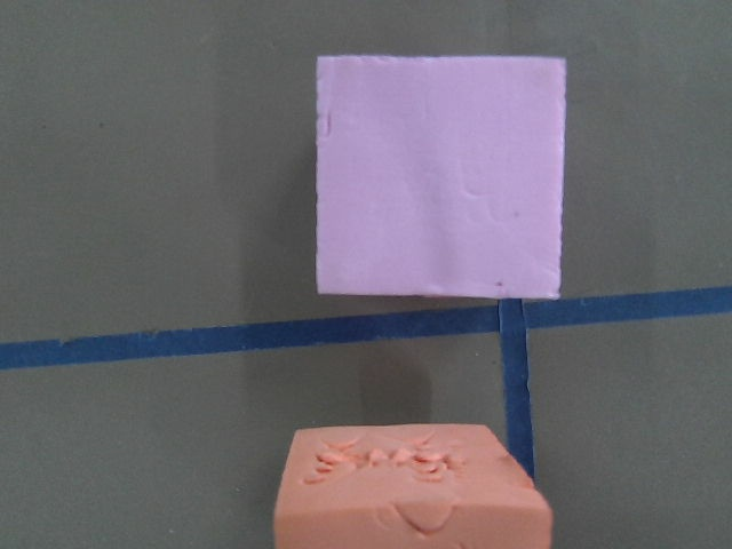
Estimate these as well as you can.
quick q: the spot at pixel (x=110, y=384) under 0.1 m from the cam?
no
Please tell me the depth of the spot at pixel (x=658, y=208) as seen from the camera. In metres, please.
The camera is 0.192 m from the spot at pixel (x=658, y=208).
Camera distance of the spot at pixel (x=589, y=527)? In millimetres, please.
It's roughly 198 mm from the lens.
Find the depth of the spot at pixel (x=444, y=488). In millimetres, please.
123 mm or so.
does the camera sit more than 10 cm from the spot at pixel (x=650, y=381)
yes
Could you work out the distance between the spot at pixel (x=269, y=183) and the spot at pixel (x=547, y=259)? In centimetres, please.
About 10.3 cm apart.
